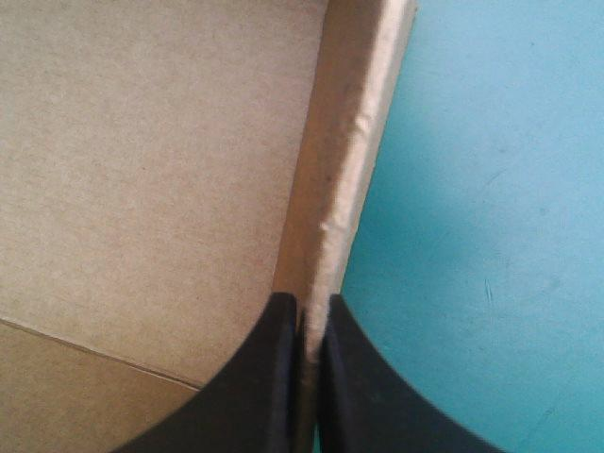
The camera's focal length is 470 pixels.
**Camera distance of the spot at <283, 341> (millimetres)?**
~92 mm.

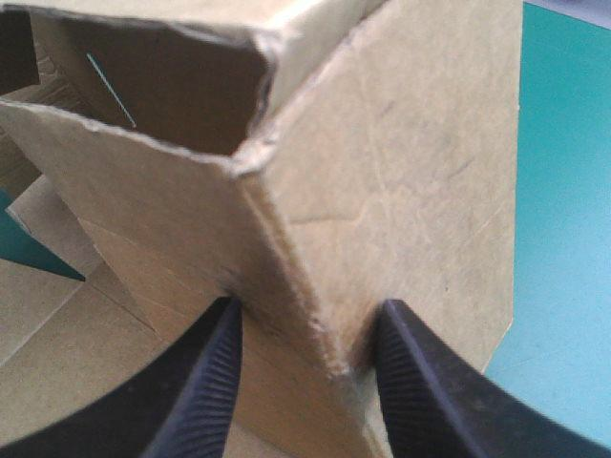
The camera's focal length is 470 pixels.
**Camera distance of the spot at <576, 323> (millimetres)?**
~279 mm.

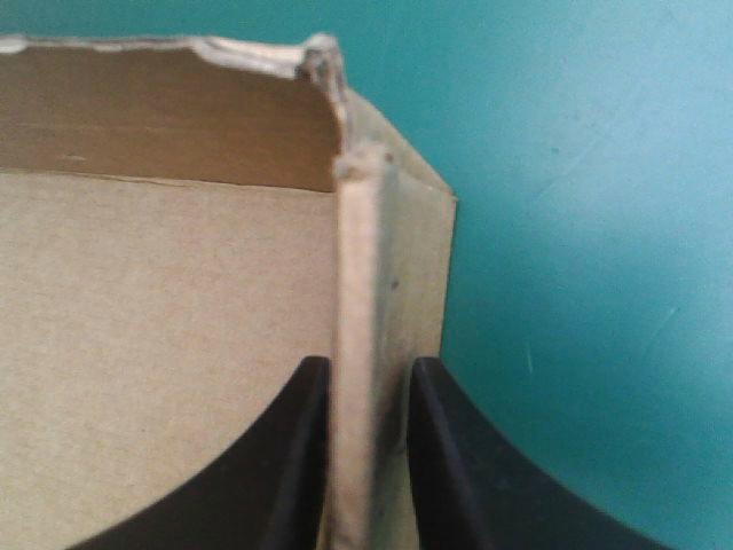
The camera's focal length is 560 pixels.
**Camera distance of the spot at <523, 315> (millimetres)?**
~145 mm.

